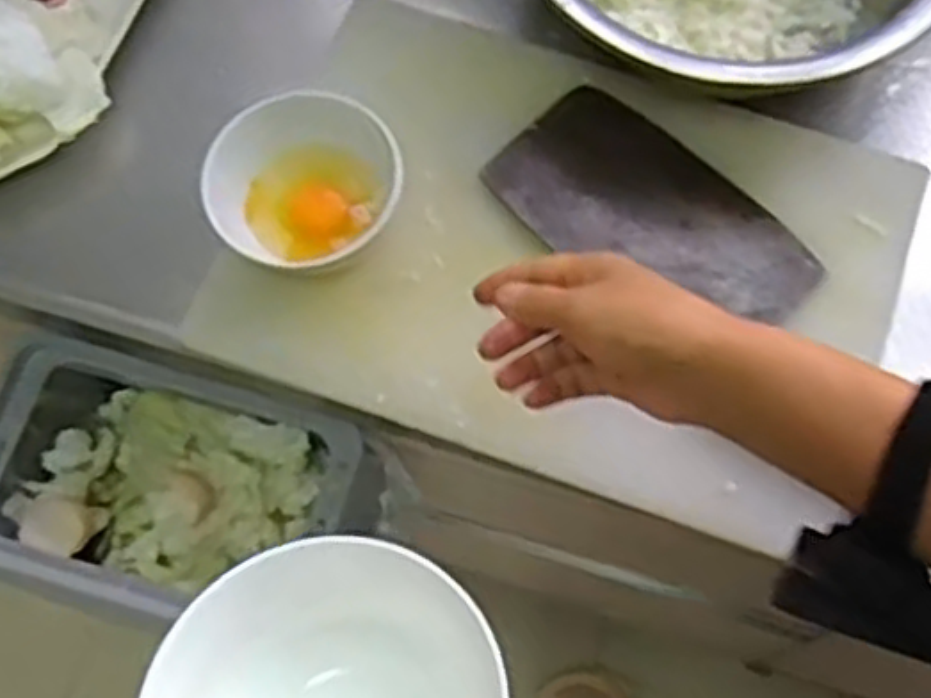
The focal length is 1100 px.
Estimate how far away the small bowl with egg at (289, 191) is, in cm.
68.6
